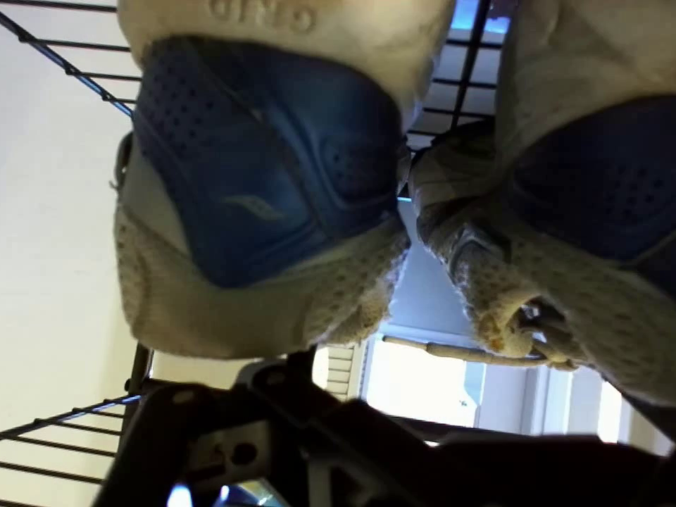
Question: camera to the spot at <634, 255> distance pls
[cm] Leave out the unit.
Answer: 10

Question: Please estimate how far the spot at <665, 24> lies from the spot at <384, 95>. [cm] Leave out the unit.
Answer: 6

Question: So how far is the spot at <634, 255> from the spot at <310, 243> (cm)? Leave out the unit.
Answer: 7

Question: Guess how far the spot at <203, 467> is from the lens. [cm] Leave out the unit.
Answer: 11

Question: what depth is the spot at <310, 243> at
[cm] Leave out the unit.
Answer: 11

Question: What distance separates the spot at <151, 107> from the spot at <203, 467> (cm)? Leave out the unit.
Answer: 8

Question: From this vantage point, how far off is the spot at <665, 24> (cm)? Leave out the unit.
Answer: 10

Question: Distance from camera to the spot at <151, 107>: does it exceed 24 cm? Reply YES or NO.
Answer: NO.

